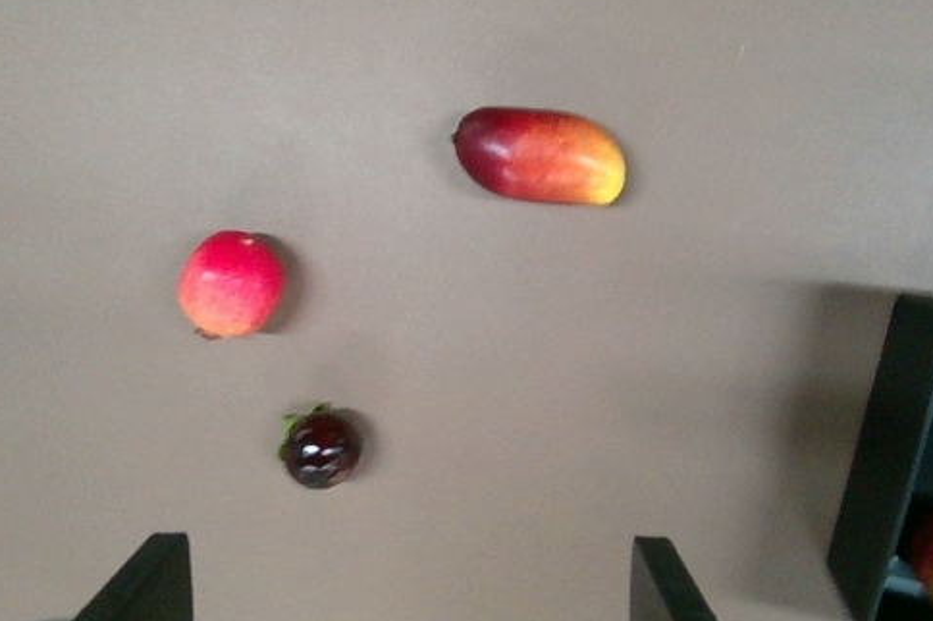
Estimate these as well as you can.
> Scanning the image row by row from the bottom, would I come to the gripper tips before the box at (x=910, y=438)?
Yes
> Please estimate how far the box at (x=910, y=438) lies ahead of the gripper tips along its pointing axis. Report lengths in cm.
About 29.1 cm
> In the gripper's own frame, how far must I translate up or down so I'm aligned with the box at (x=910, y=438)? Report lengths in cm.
5.4 cm down
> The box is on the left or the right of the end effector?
Right
